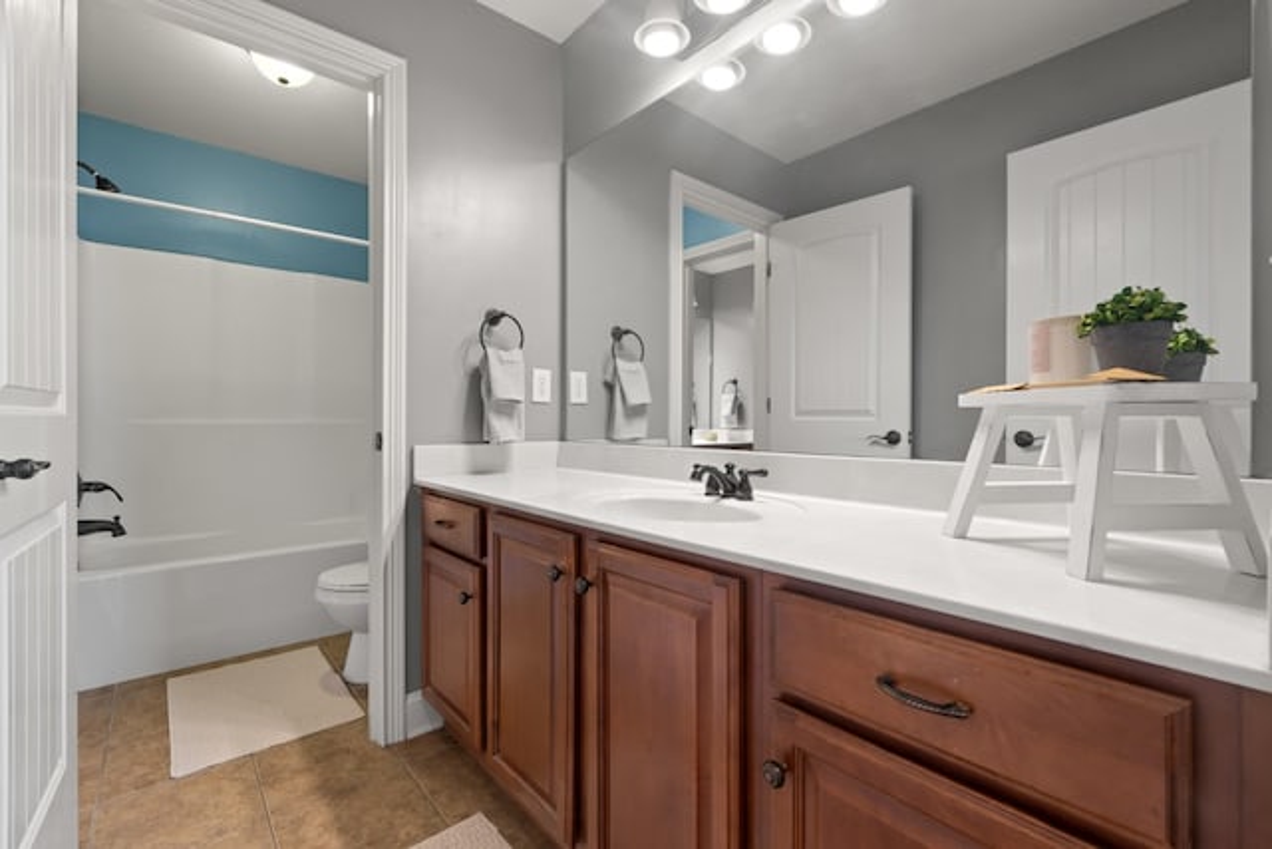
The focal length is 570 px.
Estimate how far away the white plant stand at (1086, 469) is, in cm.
66.1
